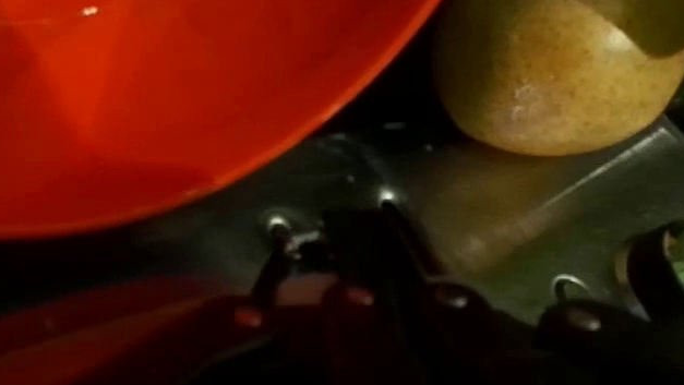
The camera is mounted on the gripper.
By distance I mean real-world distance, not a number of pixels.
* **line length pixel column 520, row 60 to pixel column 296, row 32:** 6 cm
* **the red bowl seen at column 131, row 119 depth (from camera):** 16 cm
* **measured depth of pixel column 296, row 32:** 16 cm
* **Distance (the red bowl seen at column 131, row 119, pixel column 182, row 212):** 3 cm
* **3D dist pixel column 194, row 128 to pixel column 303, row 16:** 3 cm
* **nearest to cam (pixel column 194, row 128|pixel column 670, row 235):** Pixel column 194, row 128
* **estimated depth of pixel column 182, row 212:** 18 cm
